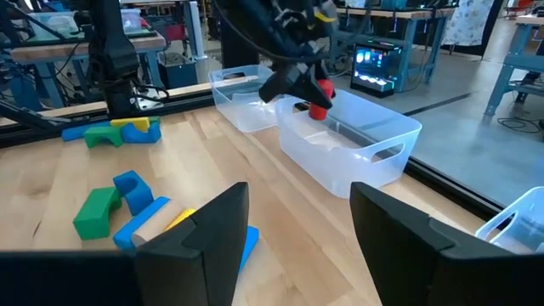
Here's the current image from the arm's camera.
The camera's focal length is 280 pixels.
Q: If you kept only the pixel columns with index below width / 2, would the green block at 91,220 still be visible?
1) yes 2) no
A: 1)
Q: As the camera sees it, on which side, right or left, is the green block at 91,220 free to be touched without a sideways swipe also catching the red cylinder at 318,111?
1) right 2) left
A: 2)
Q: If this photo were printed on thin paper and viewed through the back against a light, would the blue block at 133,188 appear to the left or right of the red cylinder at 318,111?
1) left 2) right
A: 2)
